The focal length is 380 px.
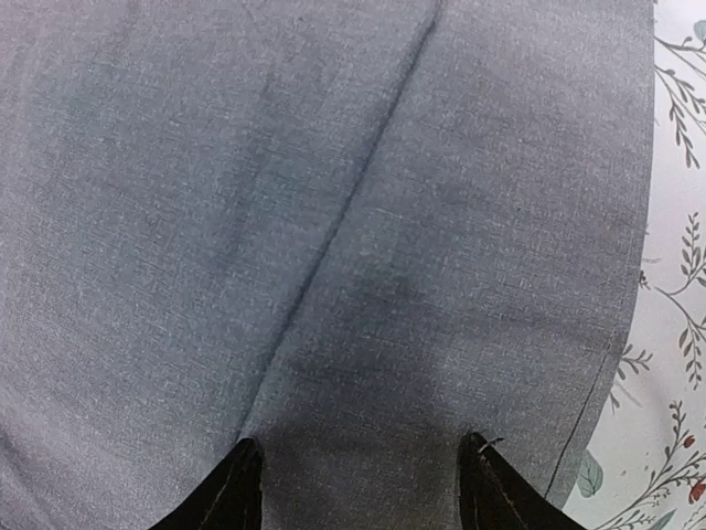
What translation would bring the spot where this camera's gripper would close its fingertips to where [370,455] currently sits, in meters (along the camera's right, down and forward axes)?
(0.003, 0.001, 0.002)

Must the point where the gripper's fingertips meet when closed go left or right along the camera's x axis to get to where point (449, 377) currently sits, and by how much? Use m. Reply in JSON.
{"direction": "right", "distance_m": 0.024}

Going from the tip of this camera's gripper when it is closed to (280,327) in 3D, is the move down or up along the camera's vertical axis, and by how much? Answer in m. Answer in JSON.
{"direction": "up", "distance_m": 0.035}

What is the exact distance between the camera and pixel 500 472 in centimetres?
7.0

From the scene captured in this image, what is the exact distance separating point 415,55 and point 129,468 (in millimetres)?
160

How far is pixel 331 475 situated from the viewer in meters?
0.096

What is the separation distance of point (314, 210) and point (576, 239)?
74mm

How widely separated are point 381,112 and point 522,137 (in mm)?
41

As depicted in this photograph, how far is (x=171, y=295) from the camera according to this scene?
0.099 m

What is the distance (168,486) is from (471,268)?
11.6 cm

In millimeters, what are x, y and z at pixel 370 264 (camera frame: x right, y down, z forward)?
(4, 0, 97)

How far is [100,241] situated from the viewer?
0.328 feet

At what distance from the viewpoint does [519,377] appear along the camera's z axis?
9.5 cm

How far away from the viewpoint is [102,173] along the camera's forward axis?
10.1 centimetres

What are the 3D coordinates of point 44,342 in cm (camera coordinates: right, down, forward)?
(-11.1, 2.8, 10.0)

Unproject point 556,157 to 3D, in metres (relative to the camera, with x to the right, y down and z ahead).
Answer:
(0.059, -0.031, 0.096)

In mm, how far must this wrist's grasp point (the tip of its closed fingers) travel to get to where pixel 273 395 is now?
29

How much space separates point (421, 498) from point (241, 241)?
0.090m

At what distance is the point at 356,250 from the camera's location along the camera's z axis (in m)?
0.097

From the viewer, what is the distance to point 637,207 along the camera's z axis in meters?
0.095

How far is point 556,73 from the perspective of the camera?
0.096 metres

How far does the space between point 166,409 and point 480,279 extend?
99 mm
